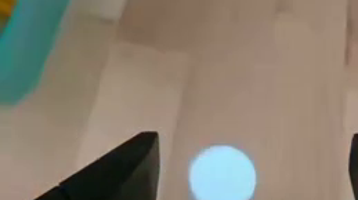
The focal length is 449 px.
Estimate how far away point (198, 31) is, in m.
0.279
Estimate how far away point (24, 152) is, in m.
0.236
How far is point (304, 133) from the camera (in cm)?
25.5
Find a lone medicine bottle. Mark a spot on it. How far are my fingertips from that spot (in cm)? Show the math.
Where the fingertips would meet: pixel (255, 159), depth ≈ 11.0 cm
Lone medicine bottle: pixel (219, 179), depth ≈ 17.7 cm
Ahead = object depth - fingertip depth = 17.7 - 11.0 = 6.7 cm
Right of the fingertips ≈ -0.8 cm
Down from the fingertips ≈ 2.0 cm
Total distance = √(ahead² + right² + down²) = √(6.7² + (-0.8)² + 2.0²) = 7.0 cm
